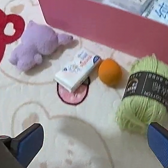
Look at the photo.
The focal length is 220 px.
In reality, the orange ball at (109, 71) is 5 cm wide.
In camera coordinates, the purple plush at (35, 46) has a depth of 42 cm.
